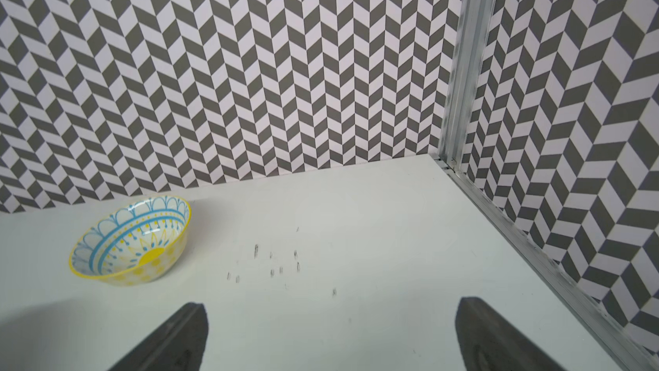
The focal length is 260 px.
Which direction and how far sideways to align the fingertips with the patterned bowl at [127, 250]?
Answer: left 9.4 in
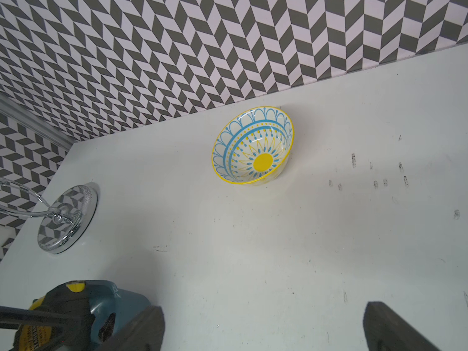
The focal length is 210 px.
Which direction and how far sideways to align the fingertips with the patterned bowl at [254, 142]?
Answer: right 0.3 in
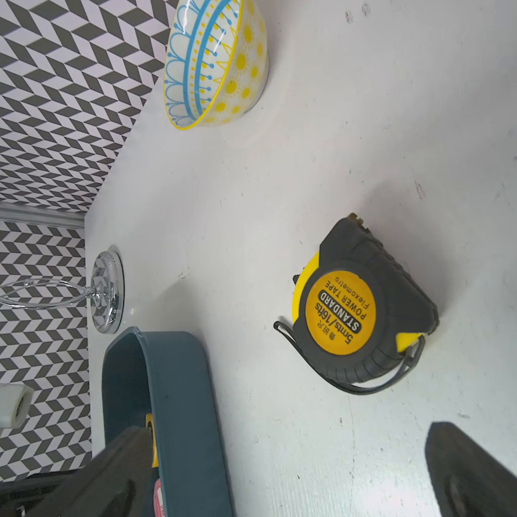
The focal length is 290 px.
Which direction and how far sideways to align the fingertips with the patterned bowl at [218, 56]?
Answer: left 1.9 in
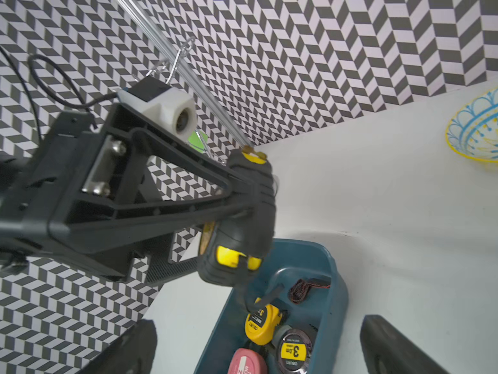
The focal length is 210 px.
Which direction and how far sideways to align the fingertips with the dark teal storage box at [296, 260]?
Answer: right 3.2 in
